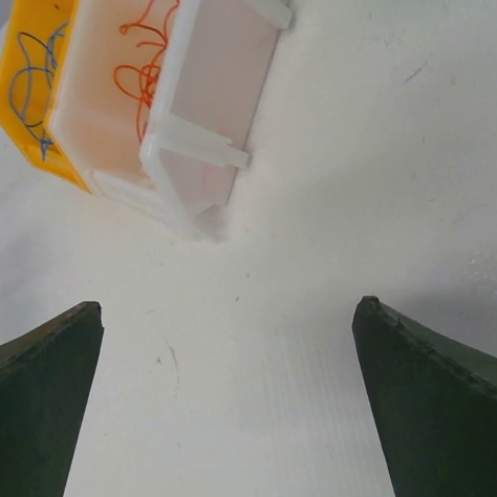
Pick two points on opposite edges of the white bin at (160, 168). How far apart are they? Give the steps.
Physical size ≈ 13.2 cm
Edge pixels: (63, 64), (250, 121)
Apparent size = √((250 - 63)² + (121 - 64)²) = 195 px
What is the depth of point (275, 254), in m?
0.274
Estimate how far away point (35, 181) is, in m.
0.495
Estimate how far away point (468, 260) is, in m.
0.204
